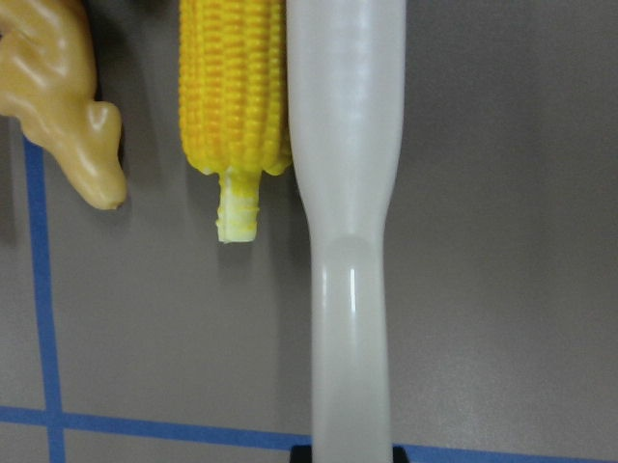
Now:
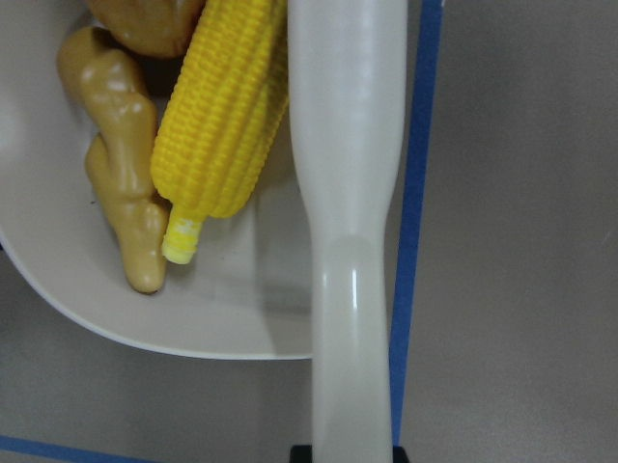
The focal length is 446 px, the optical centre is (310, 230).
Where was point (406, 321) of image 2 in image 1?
[40, 224]
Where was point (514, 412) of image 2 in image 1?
[153, 311]
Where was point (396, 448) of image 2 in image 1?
on the gripper
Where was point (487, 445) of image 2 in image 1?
[135, 346]
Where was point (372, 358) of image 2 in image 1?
moved
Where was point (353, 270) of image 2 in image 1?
moved
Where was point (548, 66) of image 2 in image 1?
out of view
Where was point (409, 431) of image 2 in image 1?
[63, 338]
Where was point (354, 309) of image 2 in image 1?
moved
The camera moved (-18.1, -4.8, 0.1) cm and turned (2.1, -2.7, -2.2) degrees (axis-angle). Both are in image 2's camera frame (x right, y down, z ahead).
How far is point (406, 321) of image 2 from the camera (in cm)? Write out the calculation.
Match in image 1: (40, 224)
Lens distortion: small
Without the rotation = (40, 224) rotated by (-2.1, 2.7, 2.2) degrees = (68, 231)
Disparity in x = 68 - 406 = -338 px
Pixels from centre = 68 - 310 = -242 px
Depth = (focal length · move right - pixels from centre · move ahead) / disparity = (446 · (-18.1) - (-242) · 0.1) / (-338) = (-8072.6 - (-24.2)) / (-338) = -8048.4 / (-338) = 23.8 cm
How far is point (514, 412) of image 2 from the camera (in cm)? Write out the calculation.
Match in image 1: (153, 311)
Lens distortion: small
Without the rotation = (153, 311) rotated by (-2.1, 2.7, 2.2) degrees = (172, 321)
Disparity in x = 172 - 514 = -342 px
Pixels from centre = 172 - 310 = -138 px
Depth = (focal length · move right - pixels from centre · move ahead) / disparity = (446 · (-18.1) - (-138) · 0.1) / (-342) = (-8072.6 - (-13.8)) / (-342) = -8058.8 / (-342) = 23.6 cm
